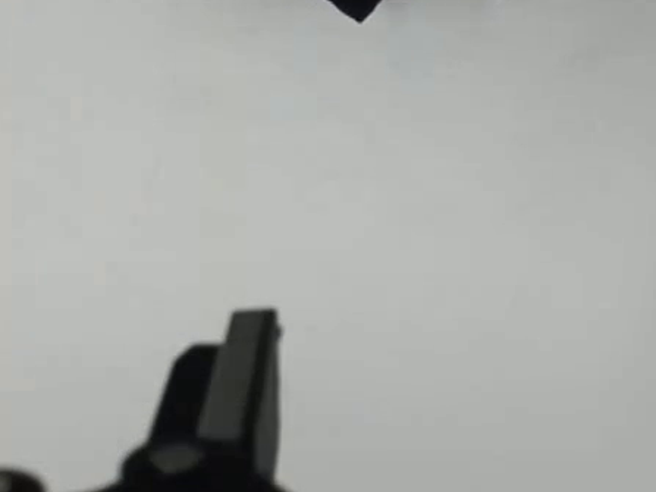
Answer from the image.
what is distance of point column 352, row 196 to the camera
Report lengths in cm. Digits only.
50.2

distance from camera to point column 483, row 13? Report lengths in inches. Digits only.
17.9

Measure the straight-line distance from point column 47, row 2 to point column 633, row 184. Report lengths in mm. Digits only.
272

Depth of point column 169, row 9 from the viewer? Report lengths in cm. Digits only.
47.1

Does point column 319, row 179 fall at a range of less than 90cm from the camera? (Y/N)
Y

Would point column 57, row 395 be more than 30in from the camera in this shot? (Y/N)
N

